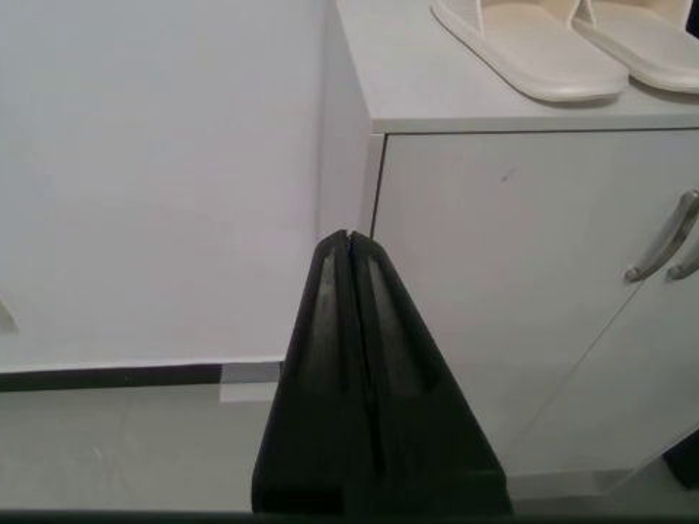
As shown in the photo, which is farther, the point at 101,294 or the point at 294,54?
the point at 101,294

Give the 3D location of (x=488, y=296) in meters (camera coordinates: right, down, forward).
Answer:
(0.128, 0.032, 0.457)

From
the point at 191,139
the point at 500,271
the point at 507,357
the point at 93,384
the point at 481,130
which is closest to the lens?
the point at 481,130

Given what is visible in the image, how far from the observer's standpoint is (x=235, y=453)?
3.151ft

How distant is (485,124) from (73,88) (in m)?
0.515

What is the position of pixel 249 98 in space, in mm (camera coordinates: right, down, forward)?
(-131, -213, 610)

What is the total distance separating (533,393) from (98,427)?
2.798ft

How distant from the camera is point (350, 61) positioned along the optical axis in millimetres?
373

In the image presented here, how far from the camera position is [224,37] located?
557 mm

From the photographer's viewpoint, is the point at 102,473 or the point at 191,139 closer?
the point at 191,139

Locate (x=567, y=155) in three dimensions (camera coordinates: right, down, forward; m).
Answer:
(0.153, -0.076, 0.350)

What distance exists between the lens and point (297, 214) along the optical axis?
75.0 centimetres

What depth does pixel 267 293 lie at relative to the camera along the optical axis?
2.855 feet

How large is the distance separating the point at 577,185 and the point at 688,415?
56.6 centimetres

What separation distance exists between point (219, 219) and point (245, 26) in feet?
0.954

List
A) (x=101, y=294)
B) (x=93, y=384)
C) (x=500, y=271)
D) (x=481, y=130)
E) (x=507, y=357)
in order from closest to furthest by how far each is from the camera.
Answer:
1. (x=481, y=130)
2. (x=500, y=271)
3. (x=507, y=357)
4. (x=101, y=294)
5. (x=93, y=384)

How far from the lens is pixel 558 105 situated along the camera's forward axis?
33.5cm

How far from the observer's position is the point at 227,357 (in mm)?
999

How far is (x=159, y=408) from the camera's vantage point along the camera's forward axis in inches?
39.26

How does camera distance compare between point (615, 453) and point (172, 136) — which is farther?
point (615, 453)

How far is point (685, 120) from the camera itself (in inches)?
13.62

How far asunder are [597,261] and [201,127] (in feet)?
1.625

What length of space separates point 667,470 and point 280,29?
3.826ft
